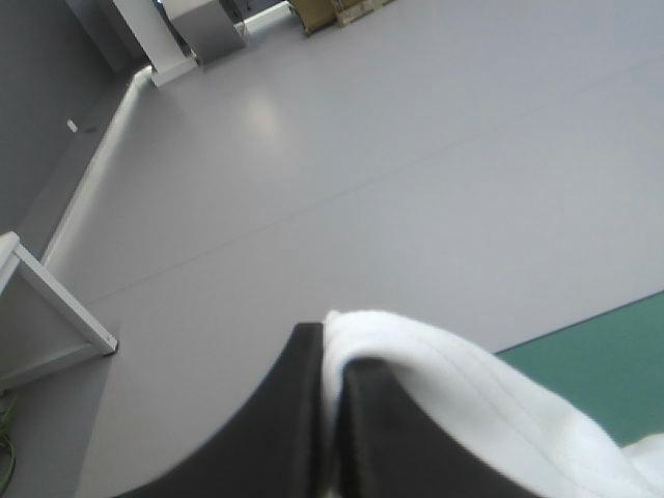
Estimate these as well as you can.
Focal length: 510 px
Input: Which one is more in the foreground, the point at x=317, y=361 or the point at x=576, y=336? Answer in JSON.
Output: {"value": "point at x=317, y=361"}
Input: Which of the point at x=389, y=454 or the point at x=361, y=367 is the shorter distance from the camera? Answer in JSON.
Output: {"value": "point at x=389, y=454"}
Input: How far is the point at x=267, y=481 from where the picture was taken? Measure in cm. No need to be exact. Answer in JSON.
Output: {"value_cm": 6}
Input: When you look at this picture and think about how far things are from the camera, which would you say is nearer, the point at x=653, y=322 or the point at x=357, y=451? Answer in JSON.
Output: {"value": "point at x=357, y=451"}
